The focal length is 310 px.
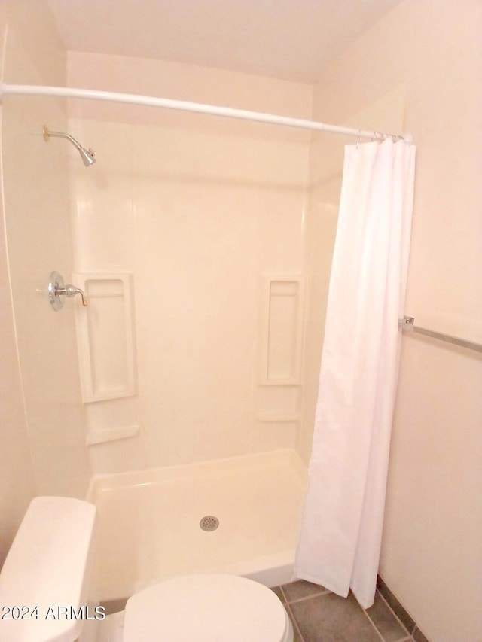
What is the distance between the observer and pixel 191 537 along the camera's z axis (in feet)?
4.83

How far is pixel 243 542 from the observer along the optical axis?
4.73 ft

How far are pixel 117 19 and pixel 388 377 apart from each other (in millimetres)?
1703

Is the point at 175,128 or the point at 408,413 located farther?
the point at 175,128

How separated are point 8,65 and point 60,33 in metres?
0.63

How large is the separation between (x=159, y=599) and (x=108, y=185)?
1.62 m

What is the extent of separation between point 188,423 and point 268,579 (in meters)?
0.84

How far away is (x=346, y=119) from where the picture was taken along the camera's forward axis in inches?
54.7

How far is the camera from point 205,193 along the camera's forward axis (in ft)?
5.32

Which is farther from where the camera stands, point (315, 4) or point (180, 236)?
point (180, 236)

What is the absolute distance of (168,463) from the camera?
1833 millimetres

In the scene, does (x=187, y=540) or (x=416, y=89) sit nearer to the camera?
(x=416, y=89)

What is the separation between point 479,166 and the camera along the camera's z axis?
84 centimetres

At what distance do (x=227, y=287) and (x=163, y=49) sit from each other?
113 centimetres

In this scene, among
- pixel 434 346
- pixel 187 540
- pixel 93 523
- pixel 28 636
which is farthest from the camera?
pixel 187 540

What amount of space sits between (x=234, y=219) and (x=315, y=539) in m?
1.54

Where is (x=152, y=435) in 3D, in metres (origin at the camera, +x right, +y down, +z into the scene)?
(-0.51, 0.66, 1.78)

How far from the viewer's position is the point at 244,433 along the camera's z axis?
1.93 metres

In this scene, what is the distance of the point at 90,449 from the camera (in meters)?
1.70

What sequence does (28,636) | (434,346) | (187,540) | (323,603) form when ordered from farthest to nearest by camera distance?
1. (187,540)
2. (323,603)
3. (434,346)
4. (28,636)

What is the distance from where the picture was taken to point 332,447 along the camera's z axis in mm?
1159

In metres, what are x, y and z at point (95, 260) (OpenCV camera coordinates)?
(-0.73, -0.30, 1.54)

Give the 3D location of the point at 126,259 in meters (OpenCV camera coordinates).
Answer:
(-0.59, -0.32, 1.58)
